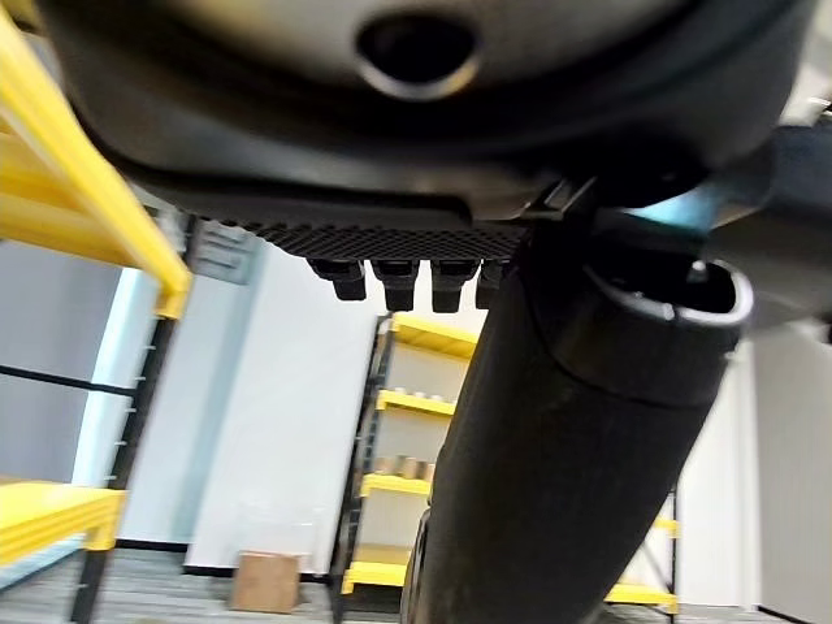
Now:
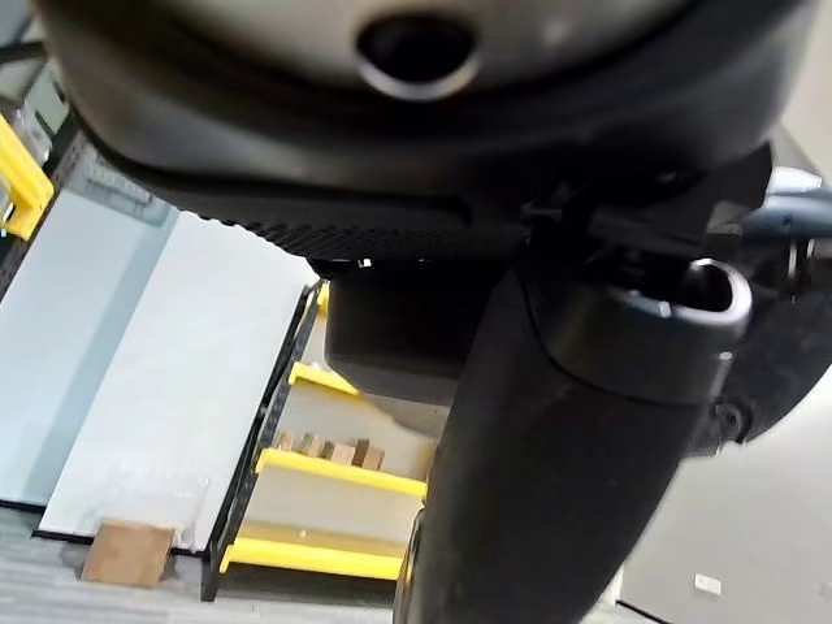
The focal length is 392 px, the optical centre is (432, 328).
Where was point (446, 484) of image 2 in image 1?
on the gripper
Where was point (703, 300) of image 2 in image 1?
on the gripper
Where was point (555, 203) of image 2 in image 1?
on the gripper
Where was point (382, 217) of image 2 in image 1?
on the gripper
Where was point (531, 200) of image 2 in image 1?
on the gripper
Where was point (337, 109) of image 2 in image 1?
on the gripper
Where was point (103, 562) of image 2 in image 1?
[245, 591]
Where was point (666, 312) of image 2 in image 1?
on the gripper
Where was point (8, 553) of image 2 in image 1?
[165, 591]
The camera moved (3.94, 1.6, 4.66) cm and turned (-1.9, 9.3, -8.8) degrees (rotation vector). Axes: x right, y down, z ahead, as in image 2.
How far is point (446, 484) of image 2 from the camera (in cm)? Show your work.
In image 1: it moves with the camera, so can't triangulate
Depth by eye ~ 9.2 cm
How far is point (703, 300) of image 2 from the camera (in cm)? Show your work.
In image 1: it moves with the camera, so can't triangulate
Depth by eye ~ 7.3 cm
